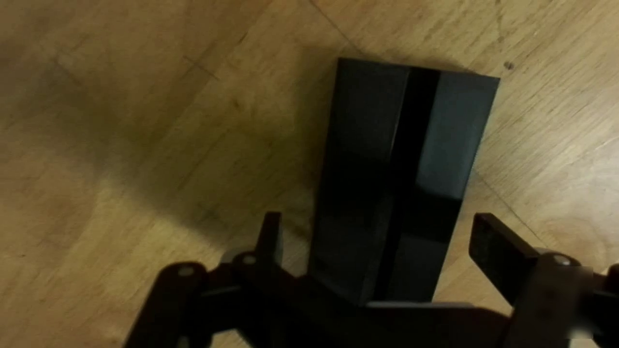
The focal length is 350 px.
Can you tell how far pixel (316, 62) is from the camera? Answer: roughly 14.5 centimetres
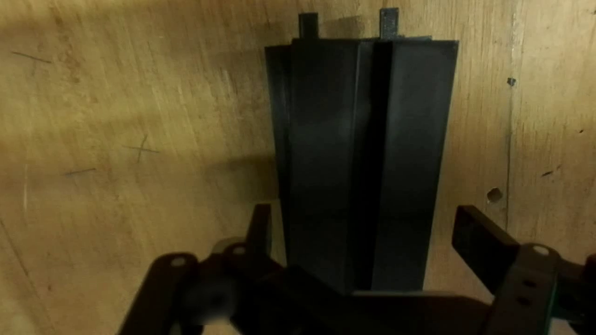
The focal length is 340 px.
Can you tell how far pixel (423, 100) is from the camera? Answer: roughly 13.7 centimetres
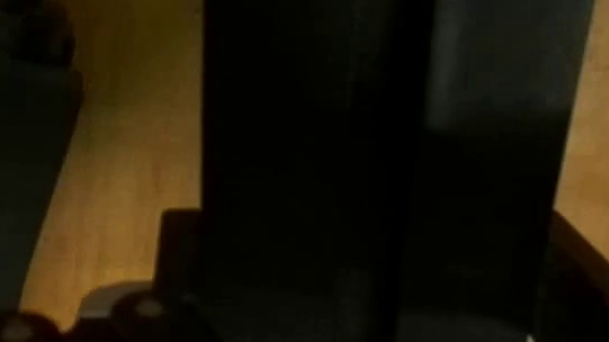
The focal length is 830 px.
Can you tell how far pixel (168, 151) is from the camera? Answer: roughly 26.9 centimetres
